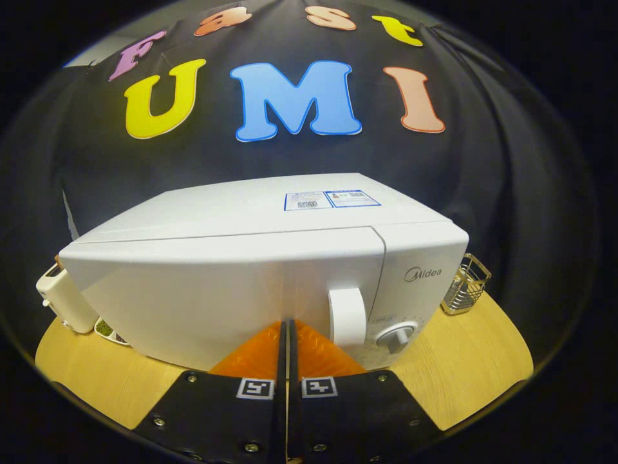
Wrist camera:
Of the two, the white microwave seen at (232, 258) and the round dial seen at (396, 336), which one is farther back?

the round dial

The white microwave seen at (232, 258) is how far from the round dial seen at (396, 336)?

approx. 15.6 cm

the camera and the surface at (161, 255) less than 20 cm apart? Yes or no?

yes

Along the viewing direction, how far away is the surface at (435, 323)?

approx. 30.3 cm

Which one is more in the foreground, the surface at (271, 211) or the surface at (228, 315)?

the surface at (228, 315)

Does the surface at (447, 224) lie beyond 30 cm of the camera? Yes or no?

no

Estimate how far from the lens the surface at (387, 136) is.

approx. 51.6 cm

